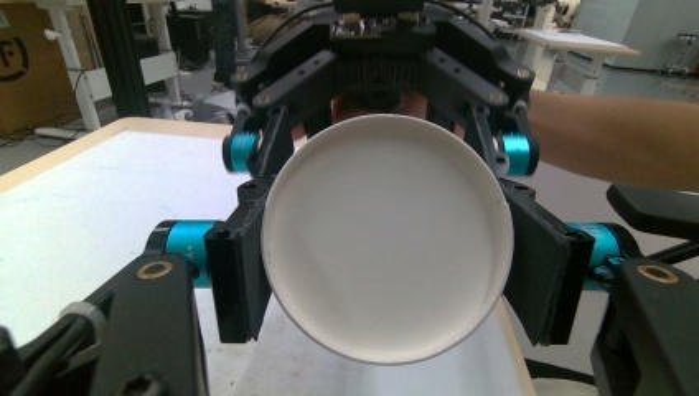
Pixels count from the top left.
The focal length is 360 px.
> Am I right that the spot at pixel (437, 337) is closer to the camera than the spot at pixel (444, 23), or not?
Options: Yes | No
Yes
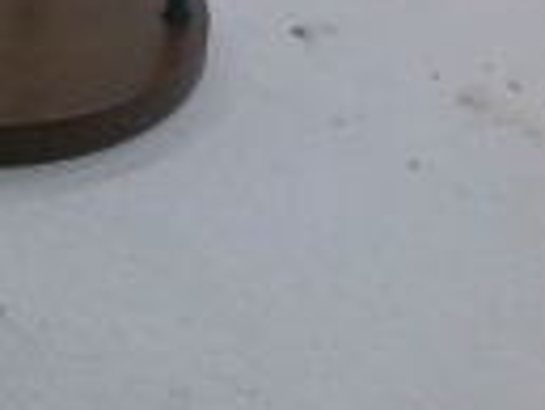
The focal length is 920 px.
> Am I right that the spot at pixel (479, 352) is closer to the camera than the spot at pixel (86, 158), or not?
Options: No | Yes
Yes
